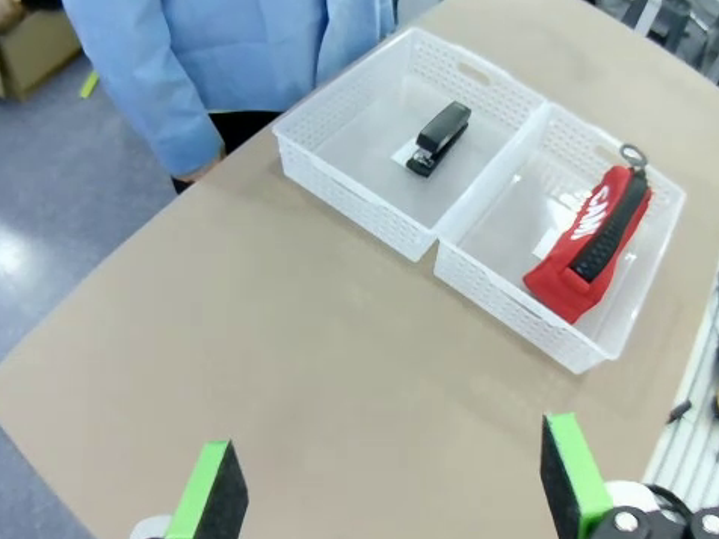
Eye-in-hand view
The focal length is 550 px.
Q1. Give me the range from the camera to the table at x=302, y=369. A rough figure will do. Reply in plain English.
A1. The table at x=302, y=369 has a depth from the camera of 52 cm.

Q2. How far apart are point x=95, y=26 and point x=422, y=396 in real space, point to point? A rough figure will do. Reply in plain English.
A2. The Euclidean distance from point x=95, y=26 to point x=422, y=396 measures 51 cm.

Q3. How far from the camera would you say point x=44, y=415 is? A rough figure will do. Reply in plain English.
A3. From the lens, point x=44, y=415 is about 46 cm away.

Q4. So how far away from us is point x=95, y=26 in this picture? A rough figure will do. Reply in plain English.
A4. The photo places point x=95, y=26 at a depth of 50 cm.

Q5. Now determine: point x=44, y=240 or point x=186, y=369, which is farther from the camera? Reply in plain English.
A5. From the camera's viewpoint, the farther of point x=44, y=240 and point x=186, y=369 is point x=44, y=240.

